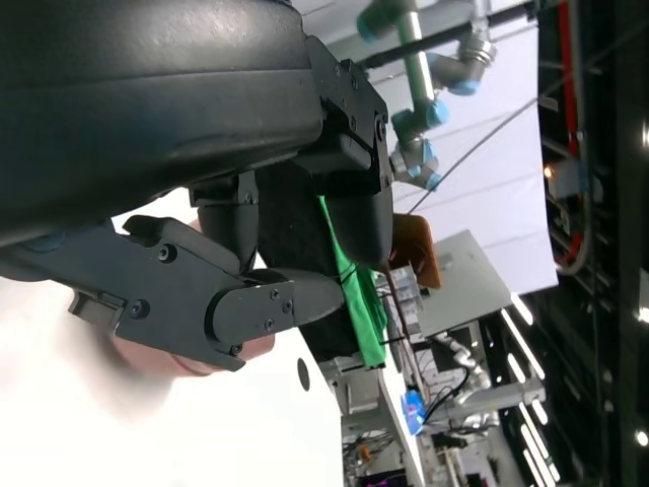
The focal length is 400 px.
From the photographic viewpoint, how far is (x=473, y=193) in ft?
7.036

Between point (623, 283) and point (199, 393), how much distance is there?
402.4 centimetres

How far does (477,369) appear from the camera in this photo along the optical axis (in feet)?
8.774

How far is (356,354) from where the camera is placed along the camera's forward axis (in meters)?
1.171

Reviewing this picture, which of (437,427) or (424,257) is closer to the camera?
(424,257)

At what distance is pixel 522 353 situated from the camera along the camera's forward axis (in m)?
5.038

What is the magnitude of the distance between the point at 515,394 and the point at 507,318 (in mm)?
3135

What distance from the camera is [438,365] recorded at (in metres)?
2.982

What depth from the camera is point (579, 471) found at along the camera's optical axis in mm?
4362

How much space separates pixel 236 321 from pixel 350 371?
1154mm

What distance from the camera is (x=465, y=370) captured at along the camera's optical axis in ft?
8.875

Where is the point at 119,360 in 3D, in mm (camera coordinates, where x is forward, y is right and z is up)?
(303, -160, -89)

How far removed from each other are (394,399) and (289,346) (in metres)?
0.843

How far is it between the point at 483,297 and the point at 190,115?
5.236 feet

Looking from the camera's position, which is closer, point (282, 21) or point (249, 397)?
point (282, 21)

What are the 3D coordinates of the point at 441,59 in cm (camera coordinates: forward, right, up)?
(160.9, 44.9, 74.2)

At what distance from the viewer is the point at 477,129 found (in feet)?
6.549

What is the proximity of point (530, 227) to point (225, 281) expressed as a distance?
240.8cm

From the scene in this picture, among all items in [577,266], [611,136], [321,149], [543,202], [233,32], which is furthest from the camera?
[577,266]

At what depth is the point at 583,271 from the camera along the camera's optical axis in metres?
3.987

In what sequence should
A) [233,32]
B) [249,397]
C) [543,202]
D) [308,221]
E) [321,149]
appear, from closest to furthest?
1. [233,32]
2. [321,149]
3. [249,397]
4. [308,221]
5. [543,202]

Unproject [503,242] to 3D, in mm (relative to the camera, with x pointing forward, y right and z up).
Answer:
(2250, 974, 3)
